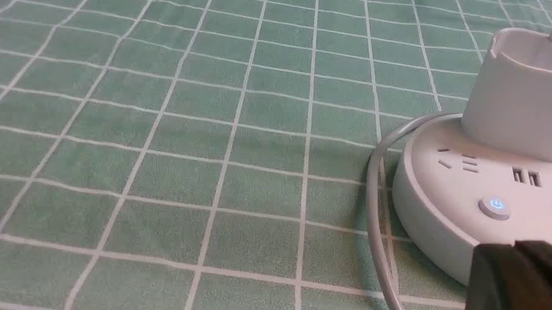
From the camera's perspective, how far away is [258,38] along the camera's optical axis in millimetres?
466

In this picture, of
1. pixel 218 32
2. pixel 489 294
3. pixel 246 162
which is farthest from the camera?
pixel 218 32

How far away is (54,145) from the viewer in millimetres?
343

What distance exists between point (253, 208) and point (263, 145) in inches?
2.20

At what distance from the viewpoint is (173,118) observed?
37.3 centimetres

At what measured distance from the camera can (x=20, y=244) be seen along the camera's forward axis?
28.4cm

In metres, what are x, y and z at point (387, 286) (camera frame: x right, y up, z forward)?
(0.055, -0.065, 0.275)

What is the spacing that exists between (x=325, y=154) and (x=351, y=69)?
11.0 centimetres

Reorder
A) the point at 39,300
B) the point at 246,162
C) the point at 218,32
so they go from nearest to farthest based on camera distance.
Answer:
the point at 39,300
the point at 246,162
the point at 218,32

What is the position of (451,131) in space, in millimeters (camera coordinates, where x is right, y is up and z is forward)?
(108, 14, 337)

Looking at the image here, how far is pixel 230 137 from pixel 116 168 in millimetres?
73

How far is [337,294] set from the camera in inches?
10.86

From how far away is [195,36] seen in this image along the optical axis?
1.509 feet

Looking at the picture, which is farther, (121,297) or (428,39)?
(428,39)

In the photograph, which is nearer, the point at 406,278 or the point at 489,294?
the point at 489,294

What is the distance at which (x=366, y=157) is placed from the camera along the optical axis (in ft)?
1.172

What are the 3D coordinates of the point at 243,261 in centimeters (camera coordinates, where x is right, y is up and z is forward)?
(-1.7, -5.4, 28.7)

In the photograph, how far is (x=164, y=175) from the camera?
1.084ft

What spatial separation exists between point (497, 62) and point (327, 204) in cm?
12.3

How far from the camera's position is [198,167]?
1.106ft

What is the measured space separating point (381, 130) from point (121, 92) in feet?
0.595

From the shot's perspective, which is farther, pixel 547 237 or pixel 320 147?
pixel 320 147

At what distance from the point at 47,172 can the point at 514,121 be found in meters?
0.267
